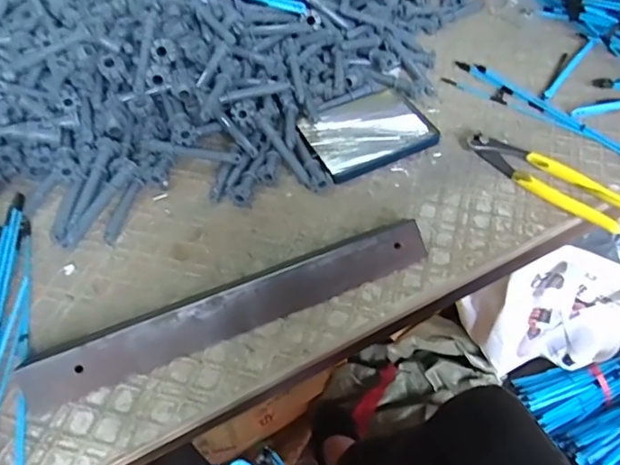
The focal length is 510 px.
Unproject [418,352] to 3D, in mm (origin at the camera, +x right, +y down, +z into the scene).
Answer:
(226, 247, 1024)

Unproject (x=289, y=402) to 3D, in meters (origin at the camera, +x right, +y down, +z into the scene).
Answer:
(-0.037, 0.343, 1.033)

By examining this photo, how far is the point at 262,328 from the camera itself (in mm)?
404

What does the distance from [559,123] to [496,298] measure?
0.402m

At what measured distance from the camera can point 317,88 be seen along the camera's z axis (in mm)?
565

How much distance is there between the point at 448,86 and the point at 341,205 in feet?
0.722

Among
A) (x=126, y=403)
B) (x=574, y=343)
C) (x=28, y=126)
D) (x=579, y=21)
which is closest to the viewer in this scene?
(x=126, y=403)

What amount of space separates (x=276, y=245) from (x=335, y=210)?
0.065m

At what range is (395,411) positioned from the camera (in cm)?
99.5

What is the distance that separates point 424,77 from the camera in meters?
0.582

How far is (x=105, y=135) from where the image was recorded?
50.9cm

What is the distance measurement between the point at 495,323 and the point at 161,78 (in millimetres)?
663

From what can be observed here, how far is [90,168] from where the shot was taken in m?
0.496

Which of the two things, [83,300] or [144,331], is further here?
[83,300]

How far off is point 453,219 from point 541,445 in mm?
275

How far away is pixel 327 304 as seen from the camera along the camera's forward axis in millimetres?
413

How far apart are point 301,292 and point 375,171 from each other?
0.158m

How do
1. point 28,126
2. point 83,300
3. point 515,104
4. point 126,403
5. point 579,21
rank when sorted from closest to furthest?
point 126,403 < point 83,300 < point 28,126 < point 515,104 < point 579,21

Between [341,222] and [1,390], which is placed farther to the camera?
[341,222]

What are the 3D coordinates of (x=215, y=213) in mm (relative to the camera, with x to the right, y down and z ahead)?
(-85, -18, 479)

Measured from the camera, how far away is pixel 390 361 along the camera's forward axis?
104.4 centimetres

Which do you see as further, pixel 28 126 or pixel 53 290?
pixel 28 126

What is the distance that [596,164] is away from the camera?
490 mm
